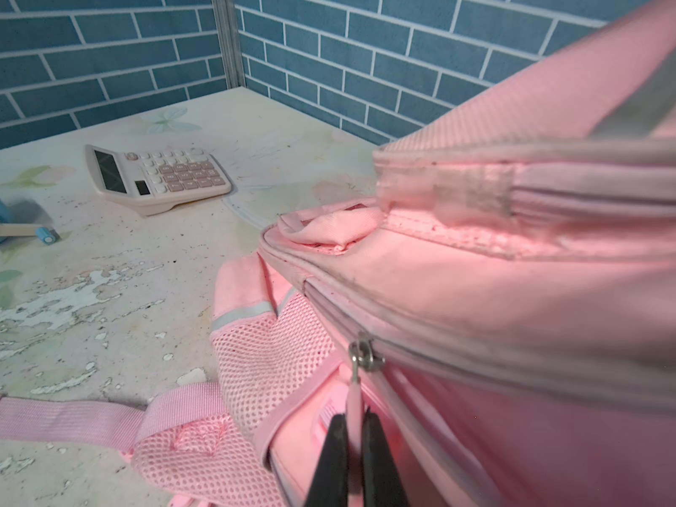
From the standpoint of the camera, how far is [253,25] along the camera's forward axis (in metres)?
0.645

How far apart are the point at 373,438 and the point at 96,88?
28.73 inches

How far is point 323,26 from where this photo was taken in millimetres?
544

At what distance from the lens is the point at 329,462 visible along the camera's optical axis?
7.1 cm

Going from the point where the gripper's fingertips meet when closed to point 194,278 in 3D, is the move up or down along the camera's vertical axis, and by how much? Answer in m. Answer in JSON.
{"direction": "up", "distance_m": 0.029}

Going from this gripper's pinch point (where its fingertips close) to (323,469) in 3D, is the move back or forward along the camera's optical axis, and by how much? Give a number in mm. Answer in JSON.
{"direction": "back", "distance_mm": 24}

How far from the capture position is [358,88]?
559 mm

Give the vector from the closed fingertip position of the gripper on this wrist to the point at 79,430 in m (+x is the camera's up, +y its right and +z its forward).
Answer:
(-0.064, -0.187, 0.116)

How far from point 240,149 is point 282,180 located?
112 millimetres

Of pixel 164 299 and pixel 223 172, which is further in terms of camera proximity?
pixel 223 172

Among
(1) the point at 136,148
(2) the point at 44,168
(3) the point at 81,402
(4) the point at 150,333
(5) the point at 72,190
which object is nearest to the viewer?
(3) the point at 81,402

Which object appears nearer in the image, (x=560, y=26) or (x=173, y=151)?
(x=560, y=26)

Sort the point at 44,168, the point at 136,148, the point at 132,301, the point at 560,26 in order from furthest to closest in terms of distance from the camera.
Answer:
the point at 136,148 > the point at 44,168 > the point at 560,26 > the point at 132,301

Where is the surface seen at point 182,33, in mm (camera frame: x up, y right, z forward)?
(422, -317, 622)

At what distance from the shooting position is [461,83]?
0.444 m

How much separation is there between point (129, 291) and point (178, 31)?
1.883 ft

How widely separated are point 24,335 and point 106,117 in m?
0.484

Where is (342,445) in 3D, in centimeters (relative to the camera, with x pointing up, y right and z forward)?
(-4.9, 0.1, 7.6)

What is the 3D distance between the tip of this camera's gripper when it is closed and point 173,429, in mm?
139

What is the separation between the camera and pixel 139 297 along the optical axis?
0.945 ft

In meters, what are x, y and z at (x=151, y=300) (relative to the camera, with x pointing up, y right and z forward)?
(-0.043, -0.180, 0.286)

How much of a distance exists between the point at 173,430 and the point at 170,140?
0.469 m

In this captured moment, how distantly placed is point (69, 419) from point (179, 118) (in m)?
0.502

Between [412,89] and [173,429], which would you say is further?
[412,89]

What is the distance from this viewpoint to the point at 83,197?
387 mm

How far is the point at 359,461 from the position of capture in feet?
0.250

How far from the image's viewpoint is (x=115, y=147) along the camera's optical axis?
47.5cm
